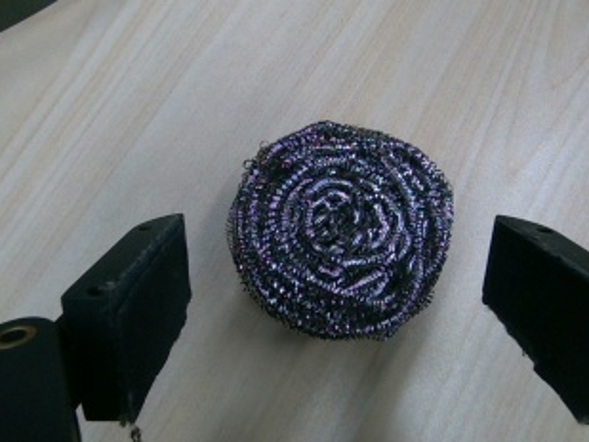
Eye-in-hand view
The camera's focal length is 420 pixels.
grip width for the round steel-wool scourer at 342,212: 5 centimetres
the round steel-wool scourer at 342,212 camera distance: 10 centimetres
